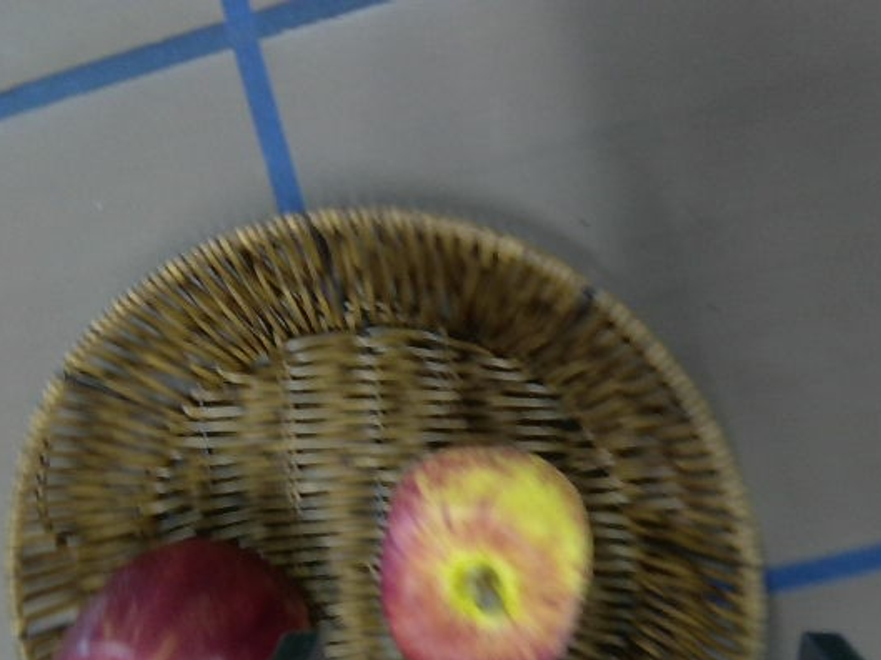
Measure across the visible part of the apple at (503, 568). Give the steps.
True size ≈ 6.8 cm
Edges: (382, 568), (590, 568)
Size in the image = 590 − 382 = 208 px
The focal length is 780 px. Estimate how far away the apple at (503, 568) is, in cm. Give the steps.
Depth = focal length × true size ÷ size in the image = 780 × 6.8 ÷ 208 = 25.5 cm
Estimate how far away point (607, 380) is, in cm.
27.9
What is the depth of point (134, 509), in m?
0.299
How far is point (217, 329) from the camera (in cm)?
28.9
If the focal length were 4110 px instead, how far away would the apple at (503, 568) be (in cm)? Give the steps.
Depth = focal length × true size ÷ size in the image = 4110 × 6.8 ÷ 208 = 134.4 cm
